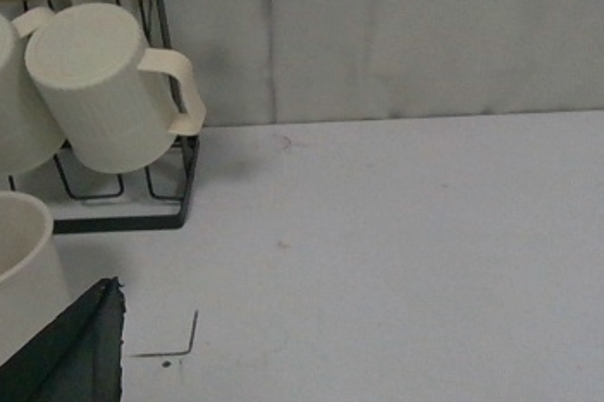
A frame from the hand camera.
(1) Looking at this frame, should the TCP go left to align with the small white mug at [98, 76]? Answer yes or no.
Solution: Yes.
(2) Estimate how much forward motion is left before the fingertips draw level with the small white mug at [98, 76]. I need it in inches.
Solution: 12.1
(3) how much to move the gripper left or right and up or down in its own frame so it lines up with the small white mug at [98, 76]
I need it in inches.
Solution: left 5.7, down 4.5
